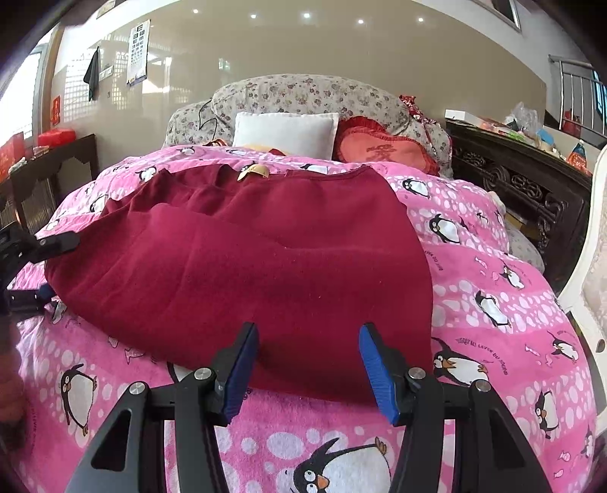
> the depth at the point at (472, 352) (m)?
0.144
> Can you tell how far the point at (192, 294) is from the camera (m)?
0.142
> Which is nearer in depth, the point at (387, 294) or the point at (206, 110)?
point at (387, 294)
